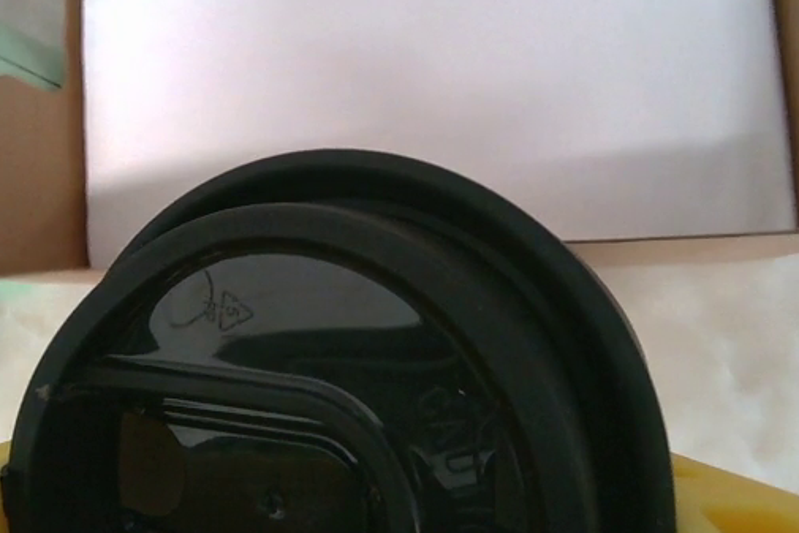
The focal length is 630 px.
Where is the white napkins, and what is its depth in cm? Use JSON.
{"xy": [431, 29], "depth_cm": 18.1}
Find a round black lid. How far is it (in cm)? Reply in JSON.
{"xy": [334, 391], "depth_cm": 6.9}
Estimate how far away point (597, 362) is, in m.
0.069
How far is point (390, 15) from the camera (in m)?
0.185
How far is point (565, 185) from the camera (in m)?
0.178
